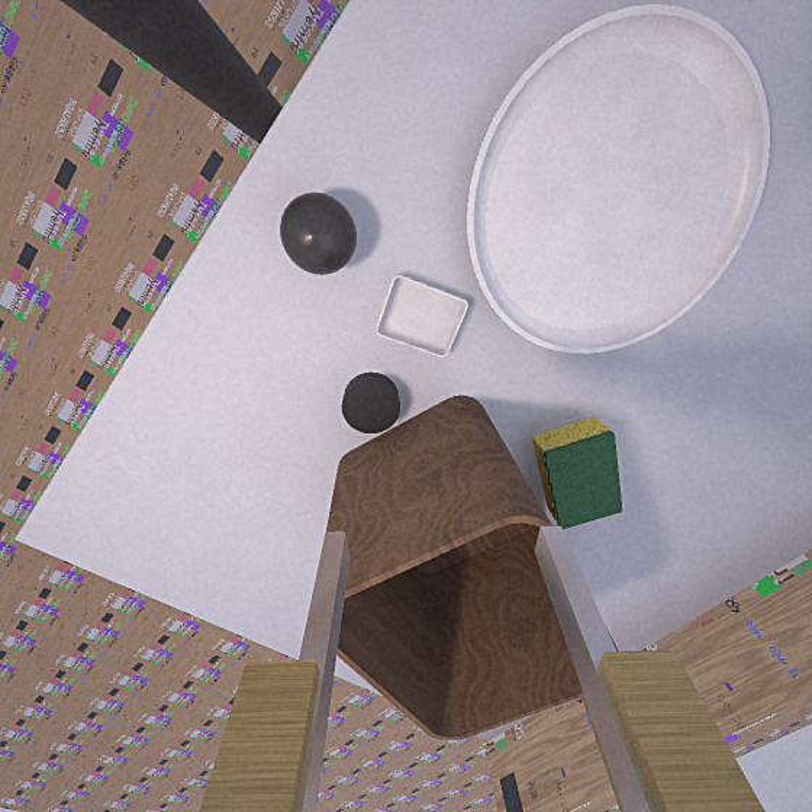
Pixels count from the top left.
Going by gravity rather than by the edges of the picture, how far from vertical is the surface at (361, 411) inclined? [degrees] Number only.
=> 90
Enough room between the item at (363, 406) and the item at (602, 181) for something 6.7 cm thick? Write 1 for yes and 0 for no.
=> 1
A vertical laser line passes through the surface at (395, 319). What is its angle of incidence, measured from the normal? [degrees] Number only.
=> 0
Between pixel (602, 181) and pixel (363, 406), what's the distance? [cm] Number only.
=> 27.3
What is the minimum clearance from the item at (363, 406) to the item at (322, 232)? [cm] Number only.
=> 9.6
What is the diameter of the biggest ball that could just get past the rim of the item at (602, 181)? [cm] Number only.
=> 22.7
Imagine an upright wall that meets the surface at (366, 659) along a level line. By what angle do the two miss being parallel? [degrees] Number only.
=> 0
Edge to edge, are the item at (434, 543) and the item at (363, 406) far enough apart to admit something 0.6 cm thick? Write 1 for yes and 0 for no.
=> 1
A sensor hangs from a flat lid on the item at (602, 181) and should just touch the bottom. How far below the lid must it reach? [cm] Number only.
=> 1.5
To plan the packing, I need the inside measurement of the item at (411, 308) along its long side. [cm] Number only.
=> 6.6
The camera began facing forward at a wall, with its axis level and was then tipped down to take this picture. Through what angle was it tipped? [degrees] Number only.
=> 64
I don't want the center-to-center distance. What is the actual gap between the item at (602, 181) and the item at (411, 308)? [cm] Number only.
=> 1.5
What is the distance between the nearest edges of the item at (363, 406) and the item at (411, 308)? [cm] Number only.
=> 3.9
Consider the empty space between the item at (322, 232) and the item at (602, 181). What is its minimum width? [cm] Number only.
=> 8.7
